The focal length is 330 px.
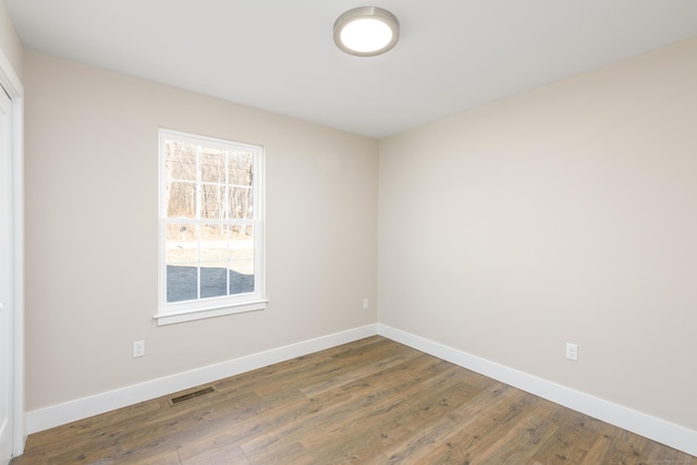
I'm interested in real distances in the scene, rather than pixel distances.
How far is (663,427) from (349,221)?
3042mm

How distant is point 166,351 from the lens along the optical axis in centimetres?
271

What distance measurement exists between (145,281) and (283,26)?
212 cm

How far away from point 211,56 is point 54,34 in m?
0.88

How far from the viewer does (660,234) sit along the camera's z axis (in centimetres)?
214

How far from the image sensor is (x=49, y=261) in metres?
2.25

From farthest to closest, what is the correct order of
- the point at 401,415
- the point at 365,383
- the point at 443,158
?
the point at 443,158, the point at 365,383, the point at 401,415

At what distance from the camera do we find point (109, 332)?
2.46 m

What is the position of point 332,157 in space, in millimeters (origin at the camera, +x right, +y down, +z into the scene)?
(-180, -857, 3771)

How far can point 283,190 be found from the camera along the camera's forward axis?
134 inches

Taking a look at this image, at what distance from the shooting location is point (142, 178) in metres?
2.59

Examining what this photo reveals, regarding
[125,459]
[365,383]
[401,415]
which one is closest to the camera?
[125,459]

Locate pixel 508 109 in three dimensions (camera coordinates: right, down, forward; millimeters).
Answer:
(1409, -1087, 2920)

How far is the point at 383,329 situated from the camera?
13.7 ft

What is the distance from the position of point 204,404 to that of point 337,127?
2.97 metres

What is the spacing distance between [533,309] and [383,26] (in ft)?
7.97

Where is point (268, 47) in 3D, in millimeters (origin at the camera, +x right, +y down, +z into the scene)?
(-520, -1204, 2150)

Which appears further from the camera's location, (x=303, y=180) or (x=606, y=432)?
(x=303, y=180)

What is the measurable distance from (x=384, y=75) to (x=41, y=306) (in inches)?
115

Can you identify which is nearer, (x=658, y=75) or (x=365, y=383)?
(x=658, y=75)

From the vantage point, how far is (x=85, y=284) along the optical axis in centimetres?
238

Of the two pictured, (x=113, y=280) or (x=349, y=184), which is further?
(x=349, y=184)

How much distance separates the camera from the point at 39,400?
2215 millimetres
